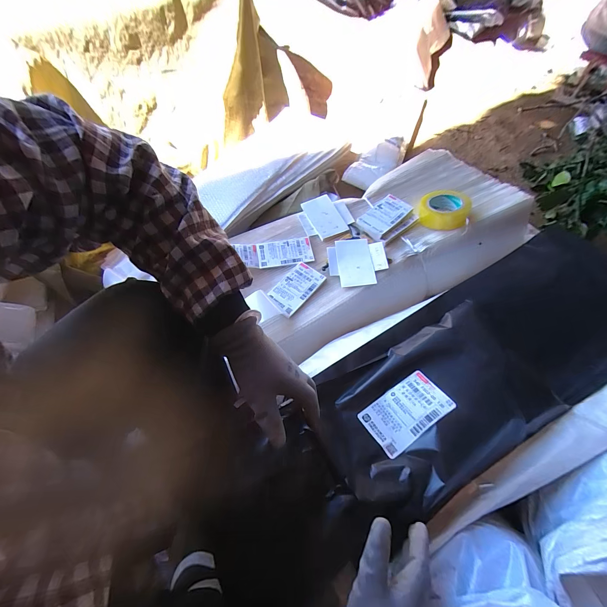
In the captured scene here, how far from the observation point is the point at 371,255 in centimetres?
64.8

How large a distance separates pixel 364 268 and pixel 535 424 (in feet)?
1.303

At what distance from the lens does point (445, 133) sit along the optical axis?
43.97 inches

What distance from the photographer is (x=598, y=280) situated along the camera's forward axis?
0.614 m

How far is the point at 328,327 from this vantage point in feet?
1.939

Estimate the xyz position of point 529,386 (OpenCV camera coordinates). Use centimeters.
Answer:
(34.6, 12.6, 43.2)

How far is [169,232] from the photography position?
0.257 m

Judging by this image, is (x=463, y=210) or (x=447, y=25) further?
(x=447, y=25)

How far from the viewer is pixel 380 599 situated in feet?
0.829

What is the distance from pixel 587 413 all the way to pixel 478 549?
29.5 cm

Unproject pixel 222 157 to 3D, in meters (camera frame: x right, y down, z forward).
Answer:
(-0.337, -0.606, 1.170)

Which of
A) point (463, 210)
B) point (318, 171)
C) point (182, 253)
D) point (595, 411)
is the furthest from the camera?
point (318, 171)

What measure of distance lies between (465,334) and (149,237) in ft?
1.618

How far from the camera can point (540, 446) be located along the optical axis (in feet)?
1.434

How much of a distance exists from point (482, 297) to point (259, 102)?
99.0 cm

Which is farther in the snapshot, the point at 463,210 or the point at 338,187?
the point at 338,187

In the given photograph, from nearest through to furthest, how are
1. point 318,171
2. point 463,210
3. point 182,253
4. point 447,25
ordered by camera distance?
point 182,253 < point 463,210 < point 318,171 < point 447,25

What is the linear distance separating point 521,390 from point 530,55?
78.13 inches

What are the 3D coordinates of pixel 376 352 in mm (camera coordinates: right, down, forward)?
(131, 89, 508)

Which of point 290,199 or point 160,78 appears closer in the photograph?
point 290,199

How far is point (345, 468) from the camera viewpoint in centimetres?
36.5

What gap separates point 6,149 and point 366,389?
1.526 feet

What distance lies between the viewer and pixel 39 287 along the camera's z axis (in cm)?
72.0
